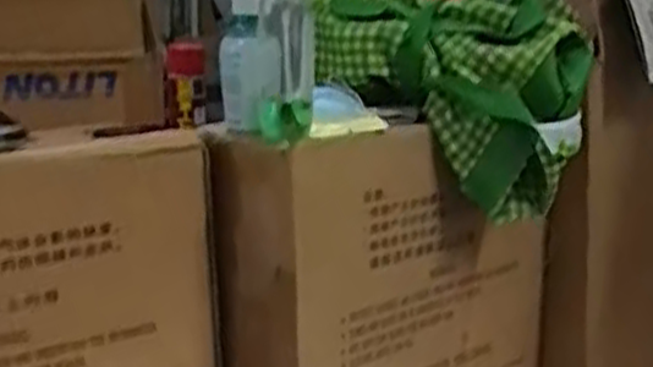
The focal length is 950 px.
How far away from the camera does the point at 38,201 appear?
0.559 meters

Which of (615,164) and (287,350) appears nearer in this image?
(287,350)

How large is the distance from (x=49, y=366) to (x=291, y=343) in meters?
0.149

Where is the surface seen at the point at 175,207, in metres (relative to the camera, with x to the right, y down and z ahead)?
(-0.097, 0.015, 0.617)

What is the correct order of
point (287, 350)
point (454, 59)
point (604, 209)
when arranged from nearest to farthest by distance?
point (287, 350) < point (454, 59) < point (604, 209)

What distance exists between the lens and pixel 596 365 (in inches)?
30.91

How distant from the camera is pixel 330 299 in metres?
0.623

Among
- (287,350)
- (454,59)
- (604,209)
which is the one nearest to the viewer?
(287,350)

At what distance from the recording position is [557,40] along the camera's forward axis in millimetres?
644

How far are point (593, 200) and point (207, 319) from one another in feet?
1.090

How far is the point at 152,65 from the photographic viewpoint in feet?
2.733

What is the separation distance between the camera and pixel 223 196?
2.095 feet

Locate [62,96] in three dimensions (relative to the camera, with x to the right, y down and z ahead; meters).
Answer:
(-0.221, -0.073, 0.810)

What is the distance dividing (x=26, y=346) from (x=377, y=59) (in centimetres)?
31.0

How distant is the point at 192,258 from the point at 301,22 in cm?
16.9

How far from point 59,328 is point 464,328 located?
0.306 metres

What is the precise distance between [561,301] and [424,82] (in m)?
0.233

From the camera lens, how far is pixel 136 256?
0.612 metres

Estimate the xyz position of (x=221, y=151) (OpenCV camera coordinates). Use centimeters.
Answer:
(-6.9, -2.1, 63.3)

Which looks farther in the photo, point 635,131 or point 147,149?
point 635,131

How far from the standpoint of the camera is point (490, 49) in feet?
2.136

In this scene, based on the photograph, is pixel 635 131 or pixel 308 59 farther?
pixel 635 131

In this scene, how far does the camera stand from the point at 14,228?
1.828 ft
